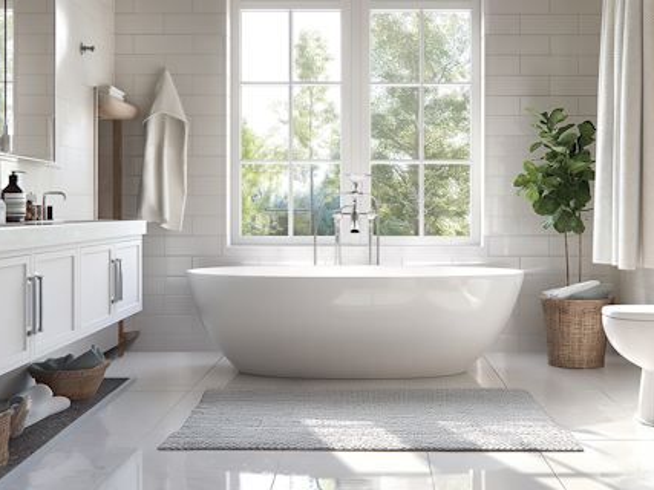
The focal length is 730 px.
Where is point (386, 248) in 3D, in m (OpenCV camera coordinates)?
(0.40, 0.03, 4.92)

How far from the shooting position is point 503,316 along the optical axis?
3.96 metres

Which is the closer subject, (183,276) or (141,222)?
(141,222)

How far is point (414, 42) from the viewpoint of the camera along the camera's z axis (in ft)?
16.6

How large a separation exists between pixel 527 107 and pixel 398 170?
3.13ft

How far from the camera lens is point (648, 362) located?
3.09 metres

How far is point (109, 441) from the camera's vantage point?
2.99 m

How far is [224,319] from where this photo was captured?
391 centimetres

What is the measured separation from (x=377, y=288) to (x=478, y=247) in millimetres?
1429

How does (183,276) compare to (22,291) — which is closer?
(22,291)

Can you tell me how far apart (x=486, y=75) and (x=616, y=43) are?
3.28 feet

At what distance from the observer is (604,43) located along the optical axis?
4257 millimetres

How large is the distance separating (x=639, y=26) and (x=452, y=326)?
6.12 ft

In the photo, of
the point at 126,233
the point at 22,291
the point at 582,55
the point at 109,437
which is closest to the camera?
the point at 22,291

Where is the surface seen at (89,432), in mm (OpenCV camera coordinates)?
(-1003, 793, 3117)

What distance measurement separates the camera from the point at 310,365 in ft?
12.9

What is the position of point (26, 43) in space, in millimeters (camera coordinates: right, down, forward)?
(-1446, -971, 3565)

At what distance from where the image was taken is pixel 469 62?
16.5 ft

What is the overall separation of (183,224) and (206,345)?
832 mm

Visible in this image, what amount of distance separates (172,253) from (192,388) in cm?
132

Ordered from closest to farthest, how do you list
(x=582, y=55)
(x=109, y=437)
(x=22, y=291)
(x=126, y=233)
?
(x=22, y=291)
(x=109, y=437)
(x=126, y=233)
(x=582, y=55)

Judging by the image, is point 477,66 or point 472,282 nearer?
point 472,282

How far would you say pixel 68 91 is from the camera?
4.13 metres
